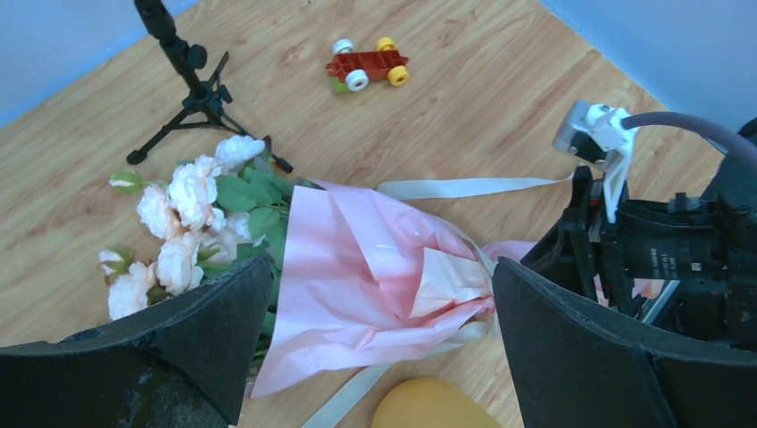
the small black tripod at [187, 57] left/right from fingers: 7.1 inches to the left
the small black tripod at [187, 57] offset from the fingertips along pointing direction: 10.0 inches
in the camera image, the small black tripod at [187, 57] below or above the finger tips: above
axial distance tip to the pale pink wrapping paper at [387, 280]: 4.9 inches
